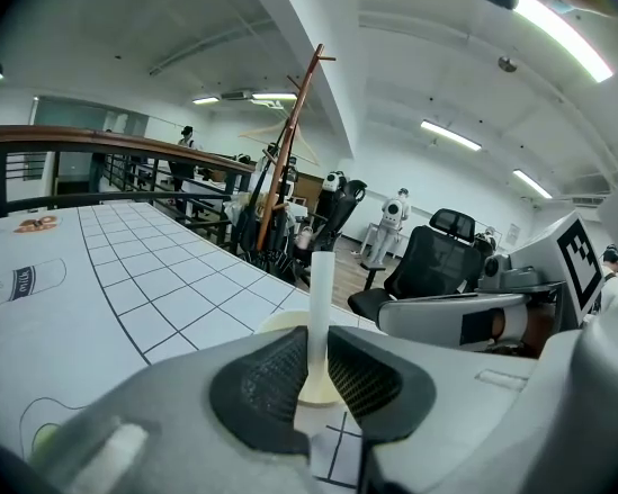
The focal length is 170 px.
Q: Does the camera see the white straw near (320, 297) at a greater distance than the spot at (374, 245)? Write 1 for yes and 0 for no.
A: 0
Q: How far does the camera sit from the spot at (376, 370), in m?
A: That's 0.063 m.
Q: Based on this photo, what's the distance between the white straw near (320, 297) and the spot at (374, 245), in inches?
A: About 136.2 in apart.
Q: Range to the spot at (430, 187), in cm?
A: About 340.1 cm.
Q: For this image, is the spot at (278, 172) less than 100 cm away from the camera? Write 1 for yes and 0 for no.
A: 1
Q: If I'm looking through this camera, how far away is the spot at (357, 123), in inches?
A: 113.2 in, roughly.
